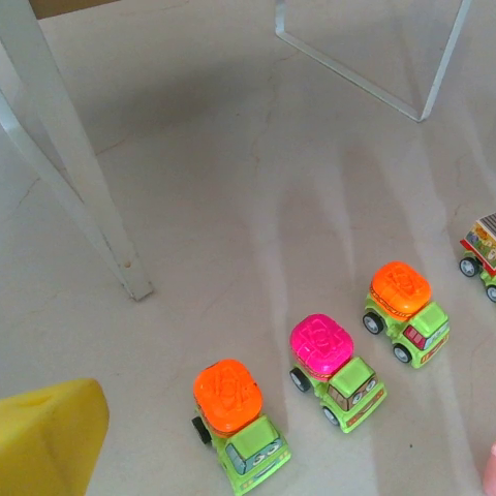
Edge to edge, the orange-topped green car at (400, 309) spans 1.4 inches.
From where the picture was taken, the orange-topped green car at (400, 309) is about 8.2 inches away.
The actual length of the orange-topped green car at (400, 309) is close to 2.0 inches.
